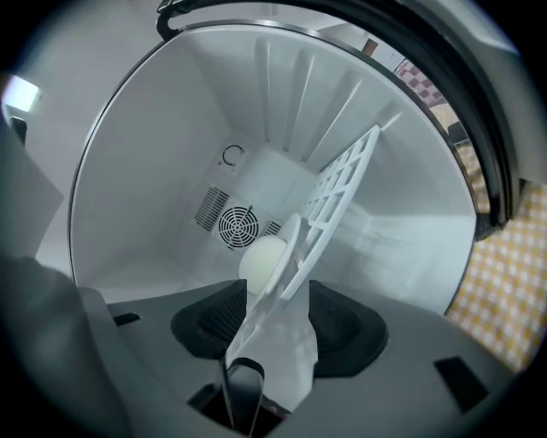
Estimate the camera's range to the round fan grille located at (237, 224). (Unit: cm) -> 24.7 centimetres
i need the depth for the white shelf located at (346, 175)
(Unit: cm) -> 10.9 centimetres
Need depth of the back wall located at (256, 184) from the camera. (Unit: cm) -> 25.2 centimetres
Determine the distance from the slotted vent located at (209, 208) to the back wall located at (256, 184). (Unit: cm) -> 11.0 centimetres
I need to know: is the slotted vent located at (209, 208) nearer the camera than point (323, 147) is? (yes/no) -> no
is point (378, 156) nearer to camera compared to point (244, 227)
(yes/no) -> yes
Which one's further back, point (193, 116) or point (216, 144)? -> point (216, 144)
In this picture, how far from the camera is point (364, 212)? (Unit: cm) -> 25.3 centimetres
